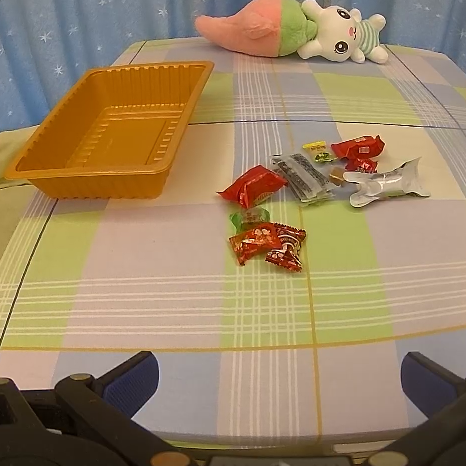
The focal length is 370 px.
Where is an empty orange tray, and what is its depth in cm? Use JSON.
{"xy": [55, 140], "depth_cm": 41.4}
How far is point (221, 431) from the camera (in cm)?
25.7
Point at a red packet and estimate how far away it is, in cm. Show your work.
Pixel: (253, 185)
Edges: (235, 202), (275, 171)
Size in the image = √((275 - 235)² + (202 - 171)²) = 51 px
True size ≈ 5.3 cm
Depth = focal length × true size / size in the image = 370 × 5.3 / 51 = 38.5 cm
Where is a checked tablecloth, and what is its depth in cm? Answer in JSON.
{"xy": [439, 258], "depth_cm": 36.9}
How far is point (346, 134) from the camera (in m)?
0.502
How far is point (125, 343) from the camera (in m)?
0.297
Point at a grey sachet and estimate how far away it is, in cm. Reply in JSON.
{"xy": [303, 177], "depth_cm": 40.4}
